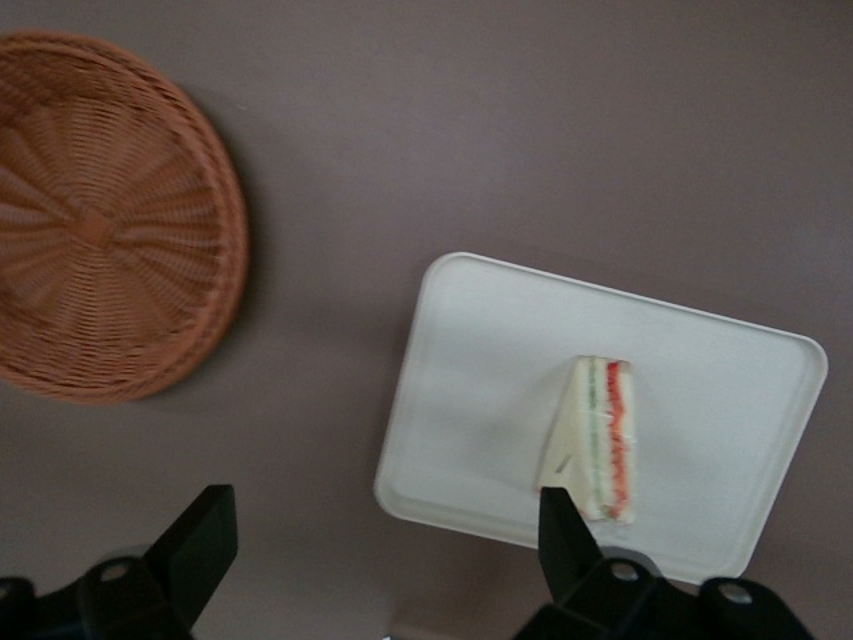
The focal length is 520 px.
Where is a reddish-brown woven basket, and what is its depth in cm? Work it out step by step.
Pixel: (93, 227)
Edge pixels: (124, 51), (124, 399)
Apparent span = 399 - 51 = 348 px
Real span ≈ 27.5 cm
Depth = focal length * real span / apparent span = 520 * 27.5 / 348 = 41.1 cm
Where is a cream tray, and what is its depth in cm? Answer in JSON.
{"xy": [480, 402], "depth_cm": 49.1}
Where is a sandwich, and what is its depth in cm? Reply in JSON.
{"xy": [603, 438], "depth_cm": 43.7}
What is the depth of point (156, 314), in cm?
46.7
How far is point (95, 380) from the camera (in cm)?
45.1
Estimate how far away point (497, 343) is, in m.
0.480
